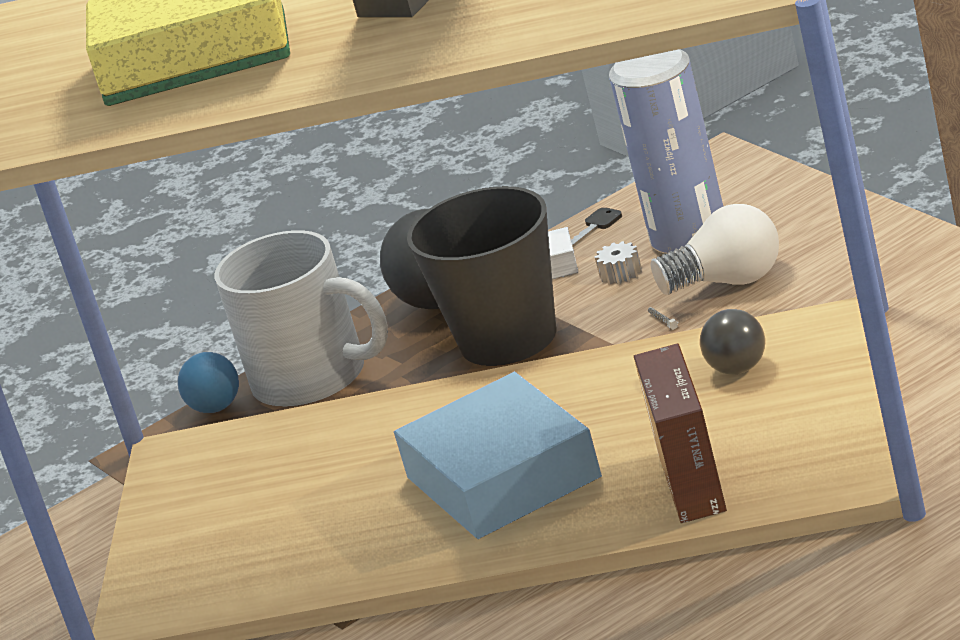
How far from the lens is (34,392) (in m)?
4.042

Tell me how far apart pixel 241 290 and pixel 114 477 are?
0.476ft

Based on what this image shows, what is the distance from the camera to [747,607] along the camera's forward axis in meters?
1.734

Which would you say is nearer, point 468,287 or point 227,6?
point 227,6

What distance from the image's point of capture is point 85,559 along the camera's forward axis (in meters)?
1.942

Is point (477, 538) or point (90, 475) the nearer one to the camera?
point (477, 538)

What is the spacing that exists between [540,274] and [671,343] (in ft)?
0.316

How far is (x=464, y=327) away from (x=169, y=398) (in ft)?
6.476

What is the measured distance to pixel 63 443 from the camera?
3.911 metres

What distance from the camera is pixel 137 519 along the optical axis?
6.374 ft

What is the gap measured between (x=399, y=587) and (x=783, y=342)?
30.0 centimetres

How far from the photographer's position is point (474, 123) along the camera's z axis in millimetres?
4405

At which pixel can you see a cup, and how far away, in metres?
[490, 271], 1.974 metres

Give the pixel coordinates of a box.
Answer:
(497, 454)

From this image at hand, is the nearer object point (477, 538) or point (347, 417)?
point (477, 538)

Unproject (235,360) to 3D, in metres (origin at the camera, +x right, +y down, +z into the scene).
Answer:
(-0.308, 0.051, 3.987)

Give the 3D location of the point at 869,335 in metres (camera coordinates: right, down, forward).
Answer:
(0.210, 0.008, 1.706)

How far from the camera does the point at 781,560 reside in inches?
69.47

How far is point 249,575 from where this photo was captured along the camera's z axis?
6.097 ft
